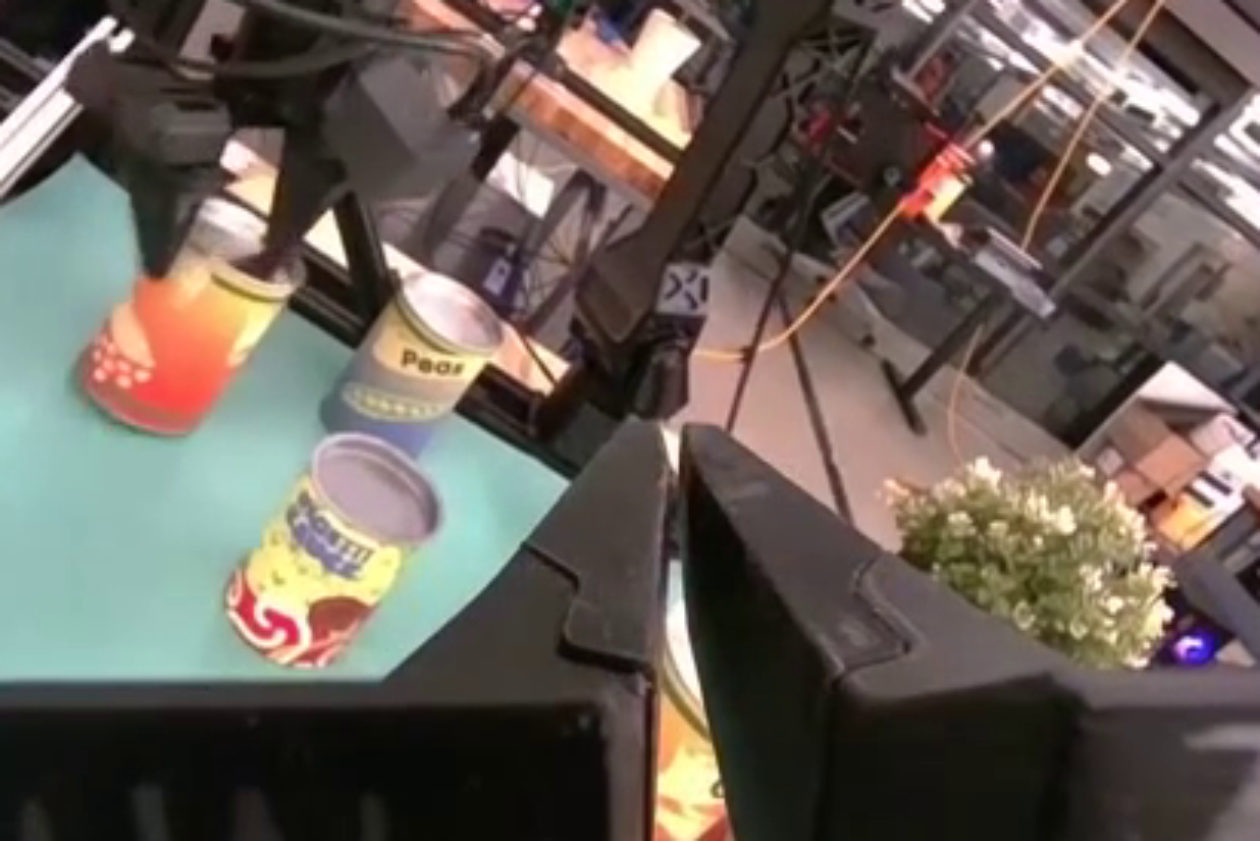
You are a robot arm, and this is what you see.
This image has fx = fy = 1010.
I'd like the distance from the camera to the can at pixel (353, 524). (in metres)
Roughly 0.403 m.

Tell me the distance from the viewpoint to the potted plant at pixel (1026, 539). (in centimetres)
Roughly 54.4 cm.

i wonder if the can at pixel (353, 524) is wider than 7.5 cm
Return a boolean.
False

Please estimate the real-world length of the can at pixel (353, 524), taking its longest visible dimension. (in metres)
Roughly 0.100 m.

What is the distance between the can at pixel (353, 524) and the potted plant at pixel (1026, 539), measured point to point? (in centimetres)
Roughly 36.3 cm.

